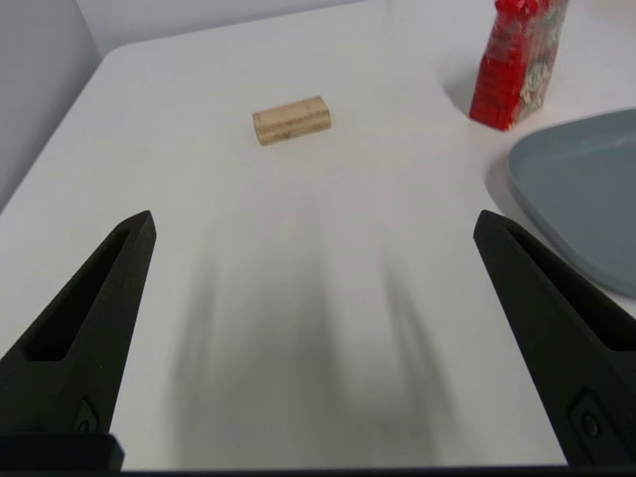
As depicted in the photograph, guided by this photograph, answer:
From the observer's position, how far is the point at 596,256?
0.235 meters

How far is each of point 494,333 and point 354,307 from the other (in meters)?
0.069

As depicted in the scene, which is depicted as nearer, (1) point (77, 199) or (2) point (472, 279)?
(2) point (472, 279)

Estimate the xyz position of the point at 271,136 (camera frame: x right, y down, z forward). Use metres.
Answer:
(-0.039, -0.083, 0.347)

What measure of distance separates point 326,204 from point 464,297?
10.9cm

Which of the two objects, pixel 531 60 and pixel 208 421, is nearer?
pixel 208 421

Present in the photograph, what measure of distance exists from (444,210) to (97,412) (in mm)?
236

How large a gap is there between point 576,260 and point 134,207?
0.289 meters

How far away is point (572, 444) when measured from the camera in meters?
0.084

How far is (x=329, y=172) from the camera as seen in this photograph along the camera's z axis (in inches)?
12.40

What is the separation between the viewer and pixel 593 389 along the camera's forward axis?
0.078 meters

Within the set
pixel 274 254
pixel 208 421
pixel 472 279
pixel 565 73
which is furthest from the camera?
pixel 565 73

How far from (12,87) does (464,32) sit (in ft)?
1.475

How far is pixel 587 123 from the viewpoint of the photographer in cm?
28.4

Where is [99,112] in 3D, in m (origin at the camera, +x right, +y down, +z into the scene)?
(-0.232, -0.133, 0.436)

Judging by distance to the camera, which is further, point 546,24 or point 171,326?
point 546,24

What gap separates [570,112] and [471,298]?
192mm

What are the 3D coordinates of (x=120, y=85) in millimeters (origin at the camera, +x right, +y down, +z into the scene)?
(-228, -176, 477)

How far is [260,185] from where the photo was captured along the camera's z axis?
31.5cm

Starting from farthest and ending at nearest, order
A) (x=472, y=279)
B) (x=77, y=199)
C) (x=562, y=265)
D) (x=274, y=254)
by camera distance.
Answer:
(x=77, y=199) > (x=274, y=254) > (x=472, y=279) > (x=562, y=265)

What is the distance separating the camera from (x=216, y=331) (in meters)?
0.230

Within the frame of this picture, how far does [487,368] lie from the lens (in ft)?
0.656

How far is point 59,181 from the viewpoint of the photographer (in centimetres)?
35.5
